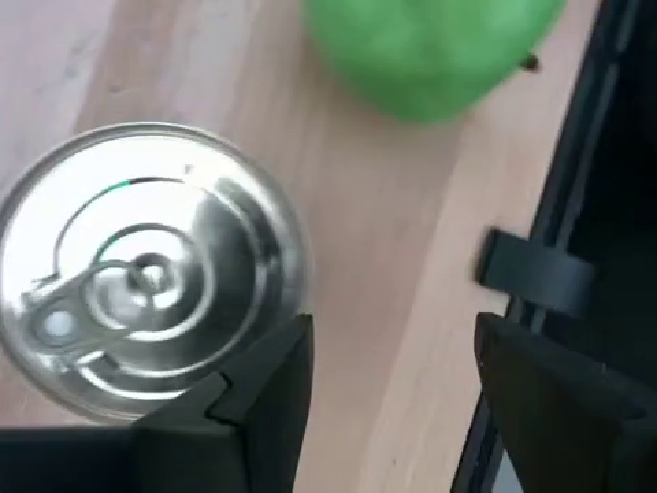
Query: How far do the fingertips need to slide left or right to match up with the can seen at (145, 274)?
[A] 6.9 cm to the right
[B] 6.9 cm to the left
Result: [B]
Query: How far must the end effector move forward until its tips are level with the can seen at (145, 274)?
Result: 1.9 cm
